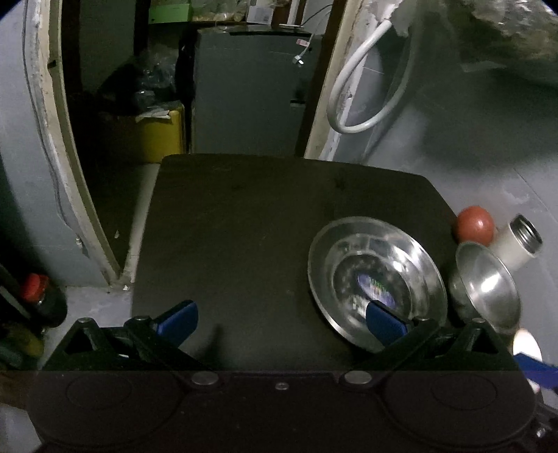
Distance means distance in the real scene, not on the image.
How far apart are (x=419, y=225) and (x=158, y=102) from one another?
4.495ft

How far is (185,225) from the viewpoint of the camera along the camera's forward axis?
264 mm

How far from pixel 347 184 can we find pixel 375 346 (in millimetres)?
245

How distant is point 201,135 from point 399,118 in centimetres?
71.3

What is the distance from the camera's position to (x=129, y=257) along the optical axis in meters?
1.013

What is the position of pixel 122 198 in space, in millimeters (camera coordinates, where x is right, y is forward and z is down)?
(-863, 1215, -226)

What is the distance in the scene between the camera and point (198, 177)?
31.9 centimetres

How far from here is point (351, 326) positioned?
0.679 ft

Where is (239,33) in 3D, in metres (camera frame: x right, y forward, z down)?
(-0.134, 0.635, -0.664)

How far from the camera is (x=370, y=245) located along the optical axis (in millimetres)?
274

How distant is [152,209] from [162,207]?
0.012 meters

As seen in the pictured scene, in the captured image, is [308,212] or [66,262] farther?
[66,262]

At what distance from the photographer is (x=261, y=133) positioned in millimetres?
954

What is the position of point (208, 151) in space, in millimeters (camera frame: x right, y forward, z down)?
(-293, 974, -353)

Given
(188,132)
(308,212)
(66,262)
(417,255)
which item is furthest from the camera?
(188,132)

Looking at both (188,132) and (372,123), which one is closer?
(372,123)

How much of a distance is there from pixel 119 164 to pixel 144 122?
36.3 centimetres

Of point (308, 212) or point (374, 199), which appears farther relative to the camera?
point (374, 199)

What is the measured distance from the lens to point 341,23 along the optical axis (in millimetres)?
438

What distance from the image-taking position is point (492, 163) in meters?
0.305

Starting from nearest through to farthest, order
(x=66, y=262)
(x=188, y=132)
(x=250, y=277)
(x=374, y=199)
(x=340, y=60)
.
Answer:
1. (x=250, y=277)
2. (x=374, y=199)
3. (x=340, y=60)
4. (x=66, y=262)
5. (x=188, y=132)

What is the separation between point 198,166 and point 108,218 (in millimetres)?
1033

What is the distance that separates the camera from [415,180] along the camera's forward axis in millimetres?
434
